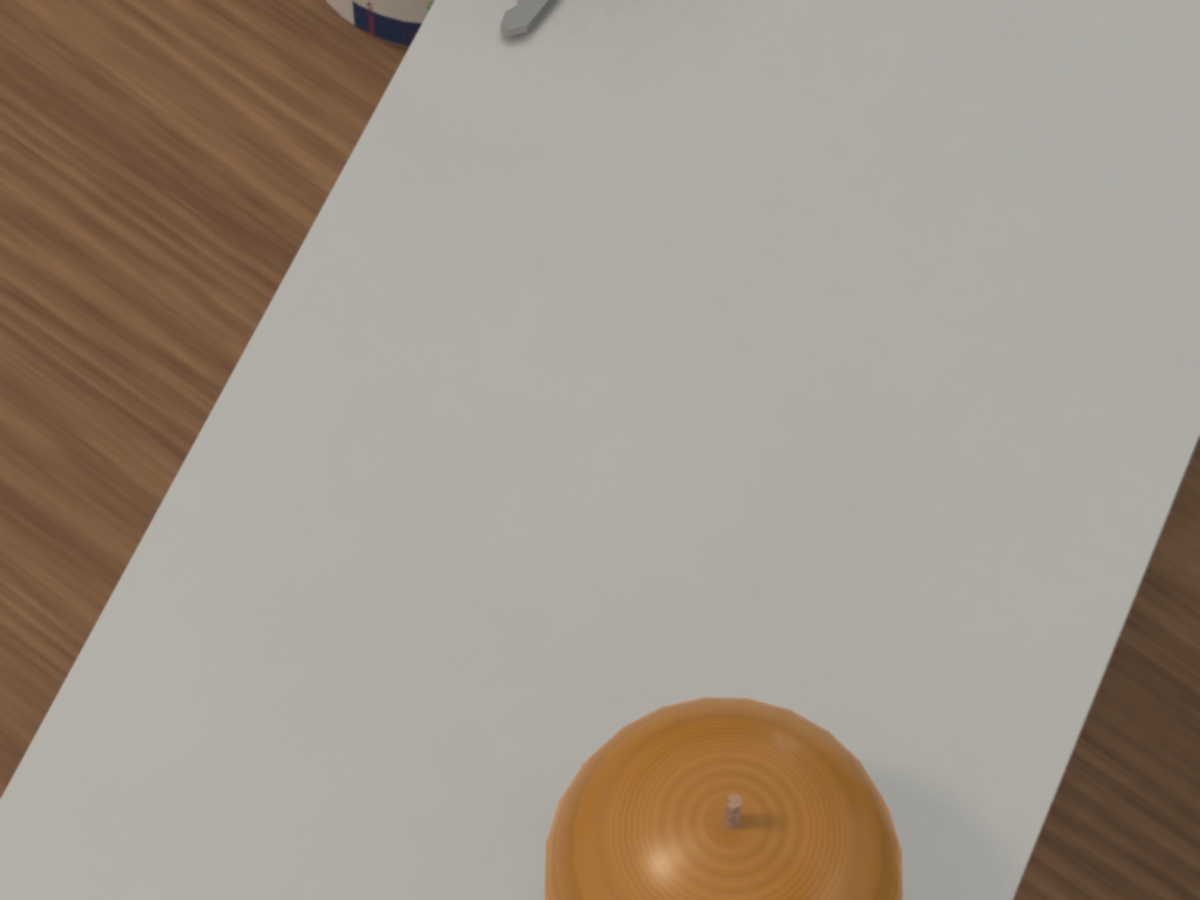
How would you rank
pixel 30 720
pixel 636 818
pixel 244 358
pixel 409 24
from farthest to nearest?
pixel 409 24 → pixel 30 720 → pixel 244 358 → pixel 636 818

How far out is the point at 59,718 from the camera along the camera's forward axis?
0.625 m

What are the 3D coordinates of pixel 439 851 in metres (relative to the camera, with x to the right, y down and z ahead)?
(-0.028, 0.071, 0.615)

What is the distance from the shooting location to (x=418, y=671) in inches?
24.79

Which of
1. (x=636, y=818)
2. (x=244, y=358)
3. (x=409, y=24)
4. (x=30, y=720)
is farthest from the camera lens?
(x=409, y=24)

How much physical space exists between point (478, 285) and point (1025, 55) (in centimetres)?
12.0

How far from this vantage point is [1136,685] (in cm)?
86.0

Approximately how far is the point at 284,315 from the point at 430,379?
0.031 m

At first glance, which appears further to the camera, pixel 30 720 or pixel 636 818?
pixel 30 720

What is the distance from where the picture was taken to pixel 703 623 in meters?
0.635

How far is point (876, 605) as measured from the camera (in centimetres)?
63.7

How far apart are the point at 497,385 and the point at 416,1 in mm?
277

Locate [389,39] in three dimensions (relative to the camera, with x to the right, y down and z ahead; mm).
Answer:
(-56, -110, 930)

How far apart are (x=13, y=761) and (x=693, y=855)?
0.330m

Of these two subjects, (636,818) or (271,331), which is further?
(271,331)

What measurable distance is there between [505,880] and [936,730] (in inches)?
3.25

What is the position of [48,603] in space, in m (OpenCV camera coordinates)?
(-0.138, 0.038, 0.865)

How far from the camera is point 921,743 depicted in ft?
2.052

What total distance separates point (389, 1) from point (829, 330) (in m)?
0.287

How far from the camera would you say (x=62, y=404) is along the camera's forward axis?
2.915 feet

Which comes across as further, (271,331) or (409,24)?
(409,24)

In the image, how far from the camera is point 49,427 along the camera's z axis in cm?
88.6

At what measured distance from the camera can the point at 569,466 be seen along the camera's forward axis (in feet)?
2.125
